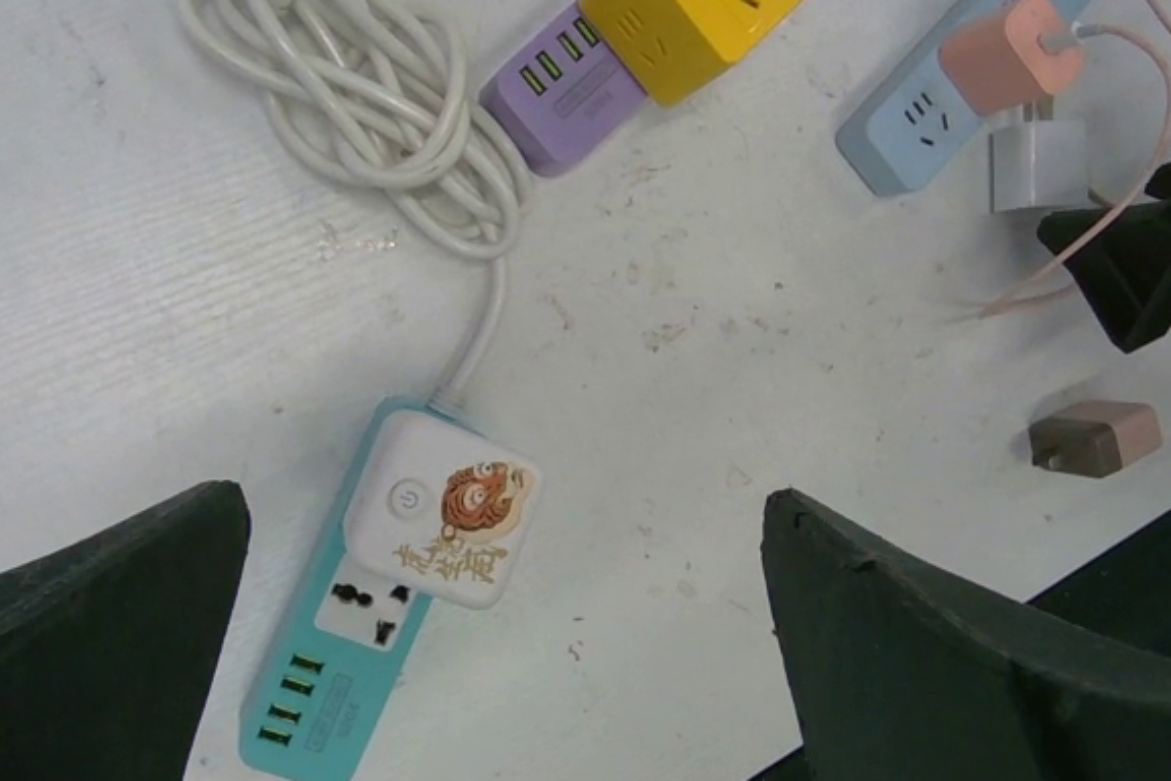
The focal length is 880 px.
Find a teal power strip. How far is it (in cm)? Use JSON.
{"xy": [324, 680], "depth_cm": 35.3}
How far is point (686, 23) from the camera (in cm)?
31.2
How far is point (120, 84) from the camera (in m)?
0.343
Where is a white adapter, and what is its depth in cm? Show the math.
Location: (444, 505)
Edge pixels: (361, 479), (523, 540)
Span in the image = √((523 − 361)² + (540 − 479)²) = 173 px
Real span ≈ 5.9 cm
Depth = focal length × real span ÷ span in the image = 880 × 5.9 ÷ 173 = 30.0 cm
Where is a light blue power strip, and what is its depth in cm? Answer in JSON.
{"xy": [915, 121], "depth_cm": 41.0}
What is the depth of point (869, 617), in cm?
10.1
